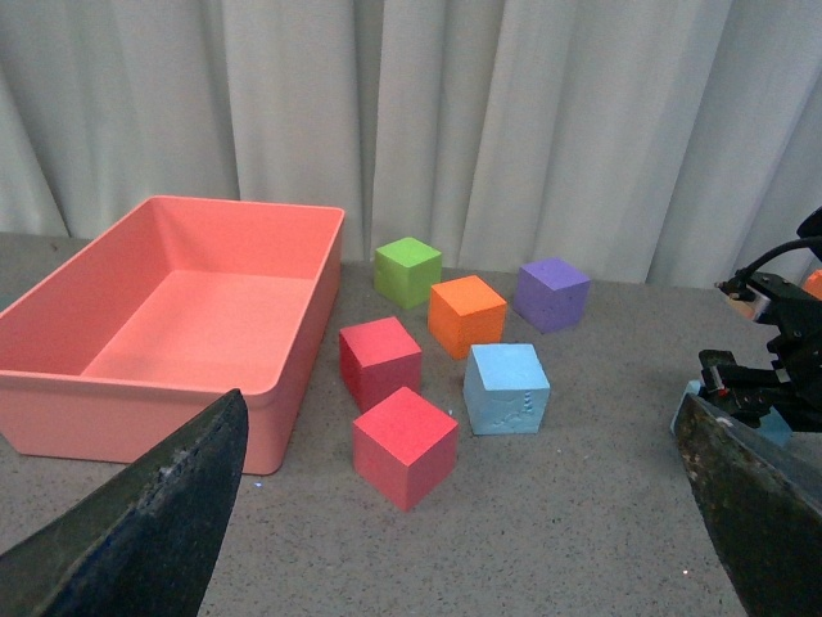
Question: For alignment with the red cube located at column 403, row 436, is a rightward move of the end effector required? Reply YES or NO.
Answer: NO

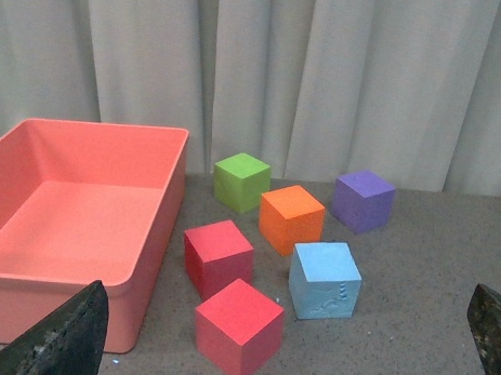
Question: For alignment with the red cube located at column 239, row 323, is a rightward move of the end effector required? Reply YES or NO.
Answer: NO

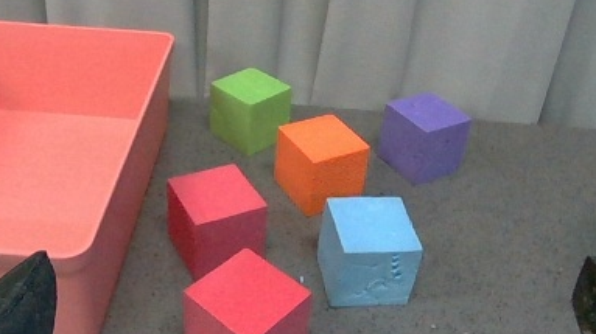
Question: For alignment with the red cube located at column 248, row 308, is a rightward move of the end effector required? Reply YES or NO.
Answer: NO

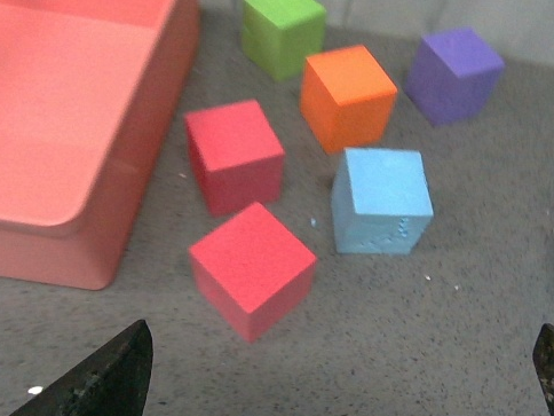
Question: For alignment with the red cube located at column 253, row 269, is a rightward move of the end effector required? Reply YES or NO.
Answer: NO

